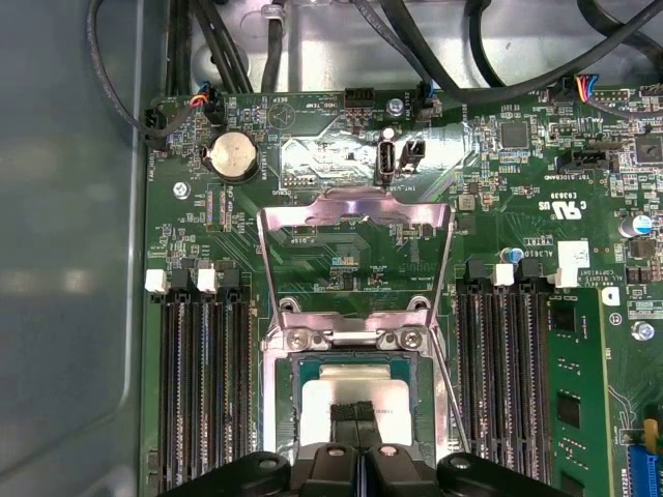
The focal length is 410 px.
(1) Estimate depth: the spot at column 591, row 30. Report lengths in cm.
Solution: Roughly 19.6 centimeters
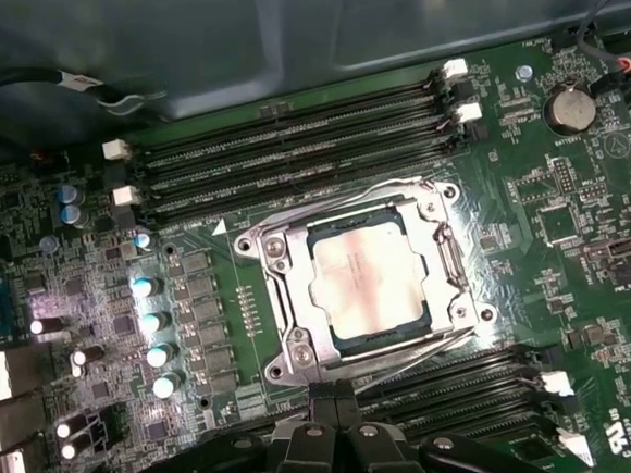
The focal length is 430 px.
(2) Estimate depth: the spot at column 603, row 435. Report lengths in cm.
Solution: Roughly 18.6 centimeters
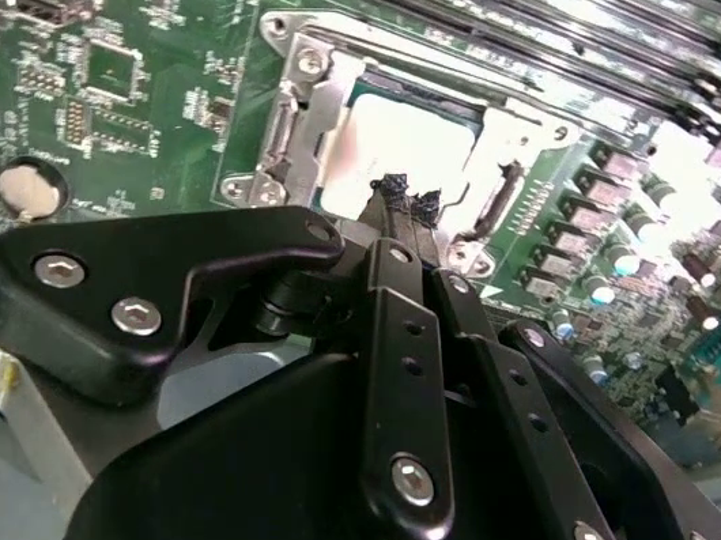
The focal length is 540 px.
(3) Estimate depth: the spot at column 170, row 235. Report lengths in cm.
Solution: Roughly 8.8 centimeters
